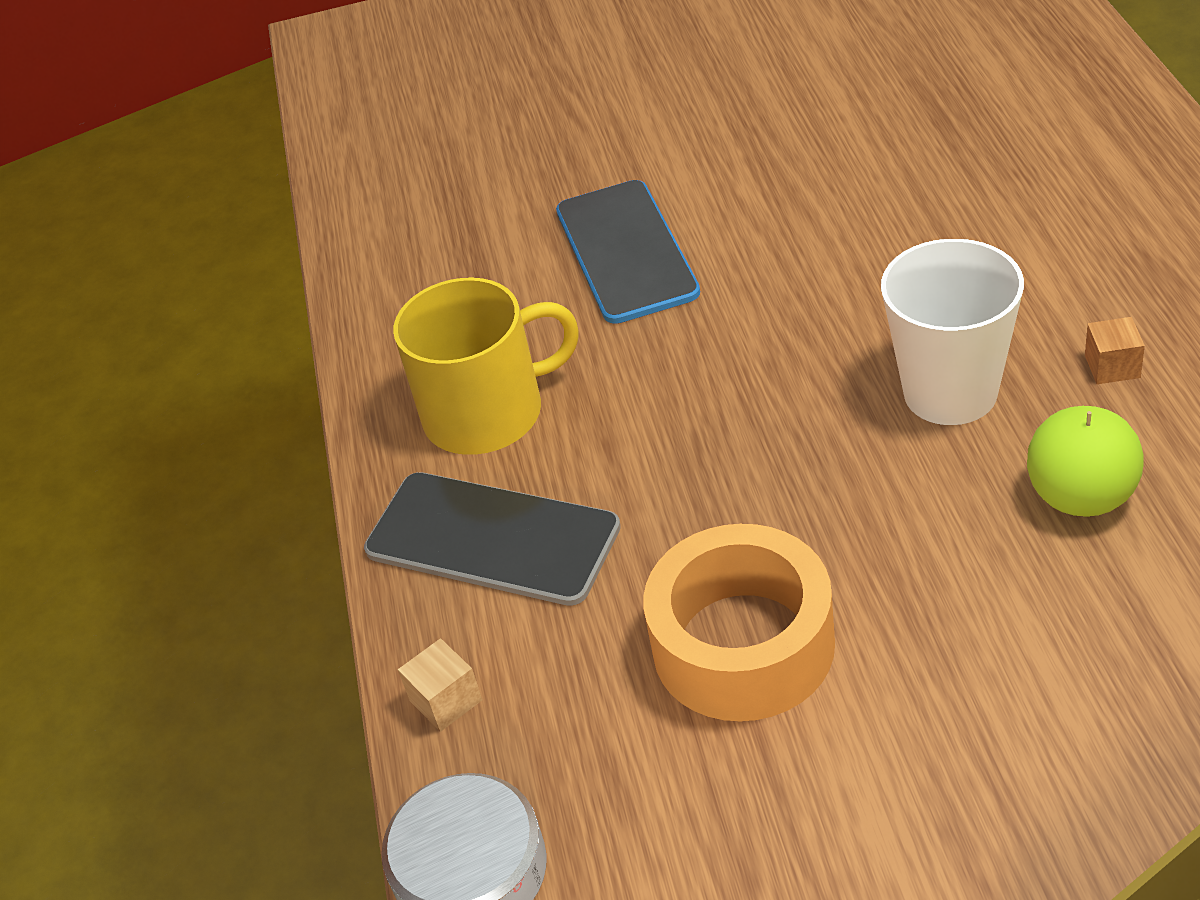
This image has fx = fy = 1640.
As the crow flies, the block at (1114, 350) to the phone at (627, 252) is 0.37m.
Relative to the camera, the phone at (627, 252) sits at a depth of 1.24m.
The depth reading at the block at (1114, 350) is 1.06m.
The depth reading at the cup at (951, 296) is 1.08m.
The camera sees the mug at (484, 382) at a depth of 1.08m.
